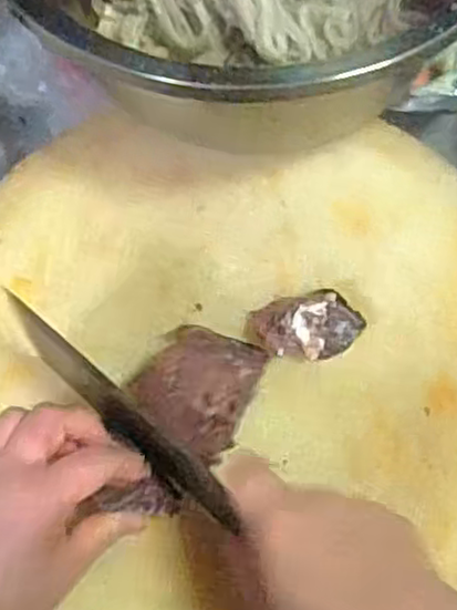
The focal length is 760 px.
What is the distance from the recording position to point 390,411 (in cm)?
47.7

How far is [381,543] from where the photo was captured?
12.78 inches

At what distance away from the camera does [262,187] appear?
528mm

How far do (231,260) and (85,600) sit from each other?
0.235 m

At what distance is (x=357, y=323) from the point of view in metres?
0.477

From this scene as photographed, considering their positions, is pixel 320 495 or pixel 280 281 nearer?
pixel 320 495

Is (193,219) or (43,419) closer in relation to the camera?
(43,419)

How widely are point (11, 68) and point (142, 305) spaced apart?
0.720 ft

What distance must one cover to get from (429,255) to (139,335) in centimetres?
19.8

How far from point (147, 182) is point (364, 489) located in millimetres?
255

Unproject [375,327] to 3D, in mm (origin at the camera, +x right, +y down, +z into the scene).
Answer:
(97, 15, 496)

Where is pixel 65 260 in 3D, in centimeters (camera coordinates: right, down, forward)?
(-10.9, -2.9, 51.6)

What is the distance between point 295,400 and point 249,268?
95 millimetres

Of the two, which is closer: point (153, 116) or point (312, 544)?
point (312, 544)

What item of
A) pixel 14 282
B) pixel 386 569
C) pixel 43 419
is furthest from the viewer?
pixel 14 282

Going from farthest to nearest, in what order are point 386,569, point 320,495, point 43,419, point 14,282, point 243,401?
1. point 14,282
2. point 243,401
3. point 43,419
4. point 320,495
5. point 386,569

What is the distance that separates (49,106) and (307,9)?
217mm

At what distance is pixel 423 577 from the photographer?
0.309 meters

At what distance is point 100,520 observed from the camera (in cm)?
40.7

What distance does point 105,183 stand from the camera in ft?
1.751

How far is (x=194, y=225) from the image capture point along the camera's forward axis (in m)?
0.525

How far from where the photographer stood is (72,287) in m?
0.509

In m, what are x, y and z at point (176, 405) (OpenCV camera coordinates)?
(-0.031, 0.061, 0.457)
